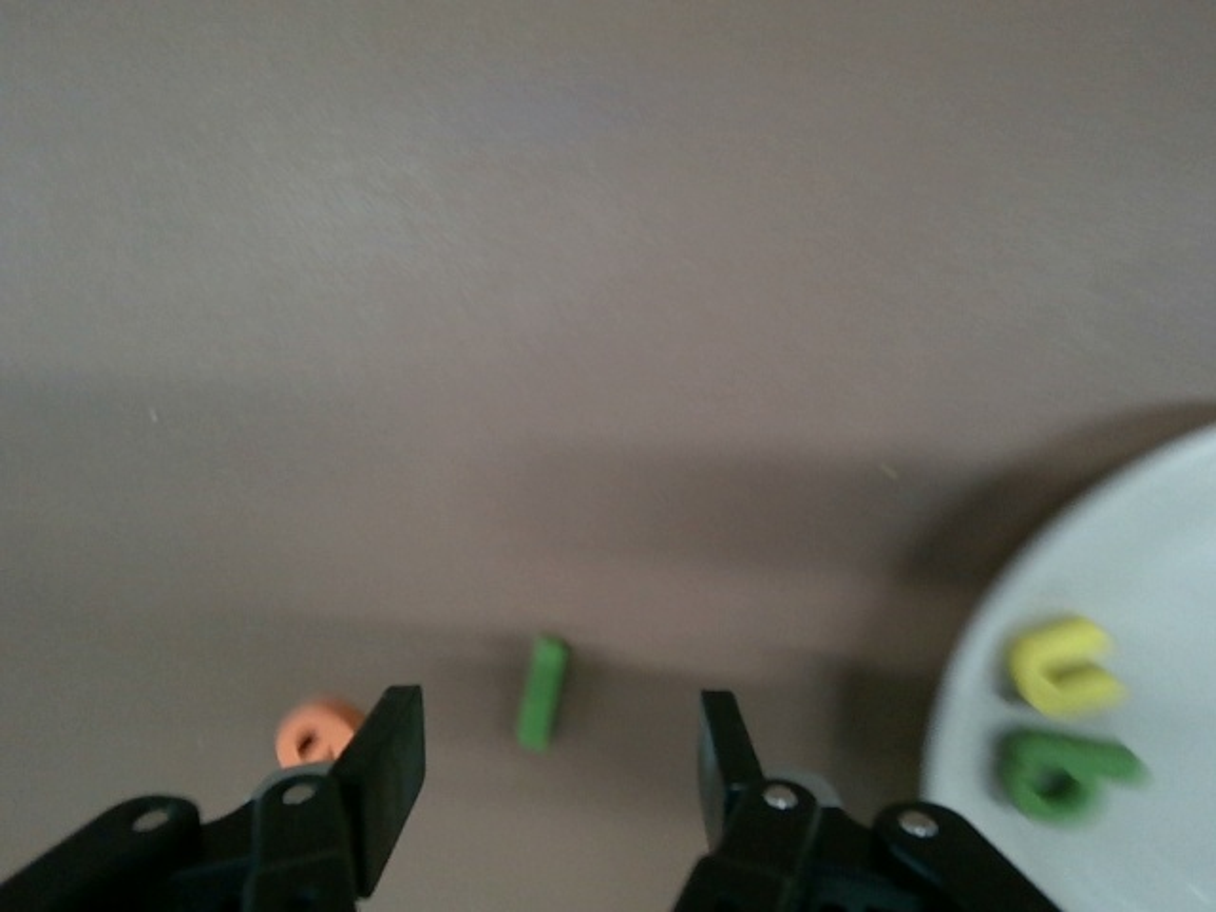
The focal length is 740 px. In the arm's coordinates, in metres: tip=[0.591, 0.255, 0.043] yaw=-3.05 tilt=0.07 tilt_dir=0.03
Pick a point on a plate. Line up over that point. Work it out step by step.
Plate: at (1125, 561)
Where the gripper would land: (585, 648)
Offset right in the image: about 0.143 m
Offset up in the image: about 0.029 m
Image right, in the arm's axes = (cos(yaw), sin(yaw)) = (cos(-3.05), sin(-3.05)) = (-0.996, -0.091)
Image up, in the arm's axes = (-sin(yaw), cos(yaw)) = (0.091, -0.996)
Move = offset right * image right + offset up * image up = 0.143 * (-0.996, -0.091) + 0.029 * (0.091, -0.996) = (-0.140, -0.042) m
Target = tip + move = (0.591, 0.255) + (-0.140, -0.042) = (0.451, 0.213) m
Distance to move = sqrt((-0.140)^2 + (-0.042)^2) = 0.146 m
Lined up to begin with (within 0.02 m)? 0.146 >= 0.02, so no
